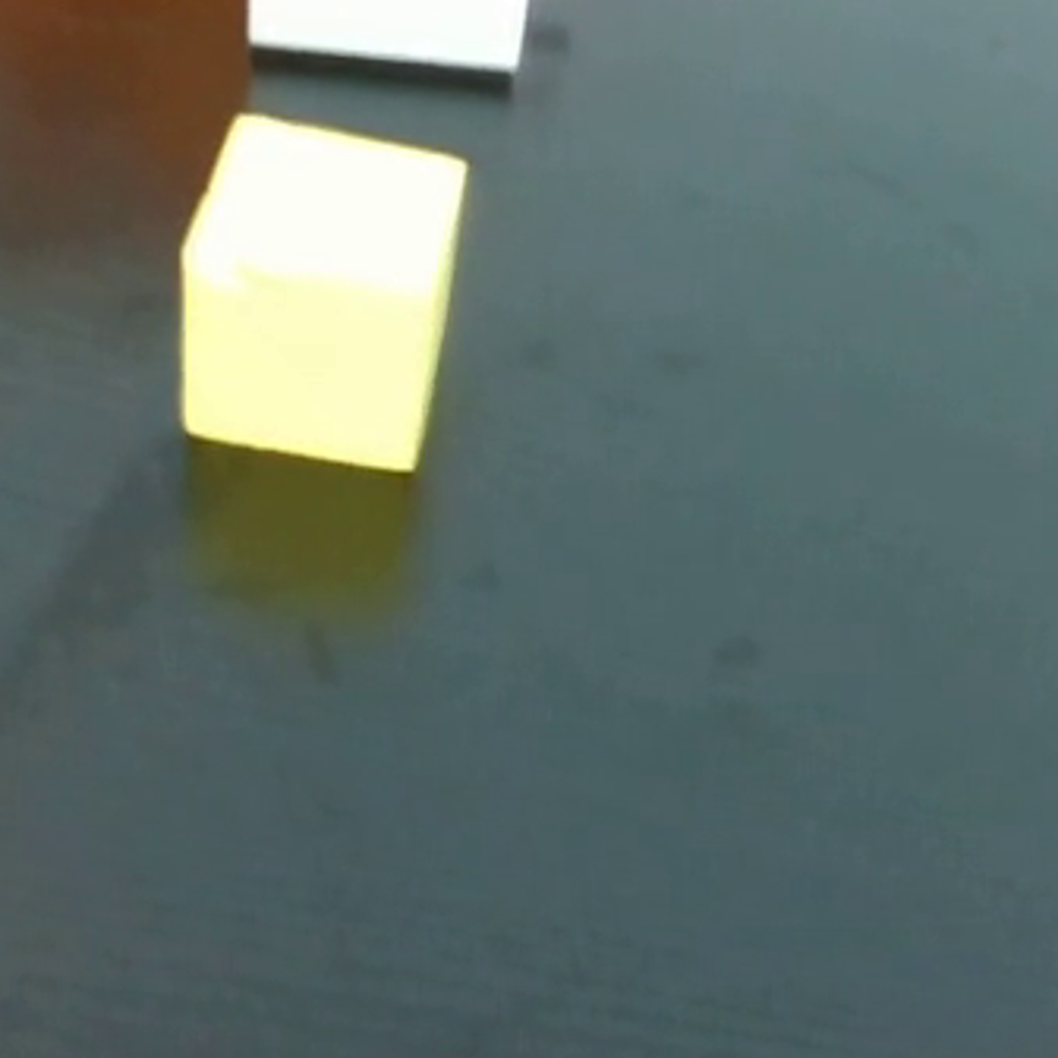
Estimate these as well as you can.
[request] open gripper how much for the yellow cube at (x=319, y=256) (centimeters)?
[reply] The real width of the yellow cube at (x=319, y=256) is roughly 3.7 centimeters.
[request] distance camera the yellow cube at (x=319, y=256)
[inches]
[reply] The yellow cube at (x=319, y=256) is at a depth of 10.7 inches.
